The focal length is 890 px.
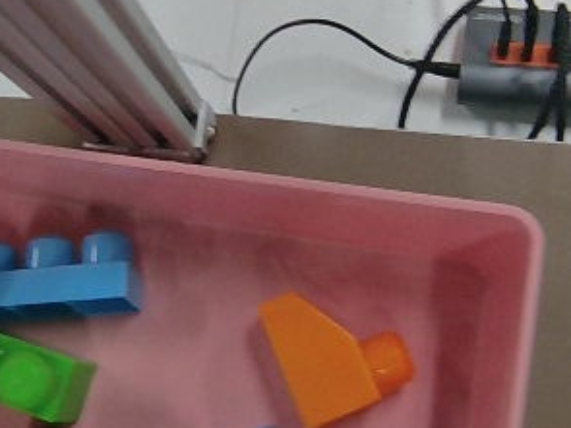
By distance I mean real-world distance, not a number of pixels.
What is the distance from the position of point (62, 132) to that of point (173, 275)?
0.107 metres

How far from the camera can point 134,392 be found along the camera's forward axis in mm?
464

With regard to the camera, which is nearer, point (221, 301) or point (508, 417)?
point (508, 417)

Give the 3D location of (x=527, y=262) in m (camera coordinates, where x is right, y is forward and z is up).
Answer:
(0.094, 0.358, -0.019)

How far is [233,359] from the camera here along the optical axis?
46.1 centimetres

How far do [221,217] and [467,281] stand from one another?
12.6 centimetres

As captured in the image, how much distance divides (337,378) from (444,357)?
6.0 cm

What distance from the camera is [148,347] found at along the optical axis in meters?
0.468

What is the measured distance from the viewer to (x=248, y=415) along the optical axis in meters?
0.455

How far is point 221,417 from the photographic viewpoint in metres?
0.456

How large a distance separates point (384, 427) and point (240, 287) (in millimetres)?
98

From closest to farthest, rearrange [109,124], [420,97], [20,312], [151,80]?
[151,80]
[109,124]
[20,312]
[420,97]

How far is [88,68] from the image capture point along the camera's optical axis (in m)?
0.351

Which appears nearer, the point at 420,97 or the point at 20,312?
the point at 20,312

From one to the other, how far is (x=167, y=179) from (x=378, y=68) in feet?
0.798

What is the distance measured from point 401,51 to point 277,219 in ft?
0.692

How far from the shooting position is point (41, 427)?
0.466 meters

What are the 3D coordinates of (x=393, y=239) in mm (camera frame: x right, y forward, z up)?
(51, 432, -12)

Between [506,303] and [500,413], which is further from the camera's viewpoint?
[506,303]

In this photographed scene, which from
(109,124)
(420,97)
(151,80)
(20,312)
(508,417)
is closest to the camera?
(508,417)

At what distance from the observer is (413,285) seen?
0.457 m

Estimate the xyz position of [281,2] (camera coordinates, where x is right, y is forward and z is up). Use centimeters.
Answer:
(-0.3, 61.5, 14.7)

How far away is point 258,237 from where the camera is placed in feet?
1.547
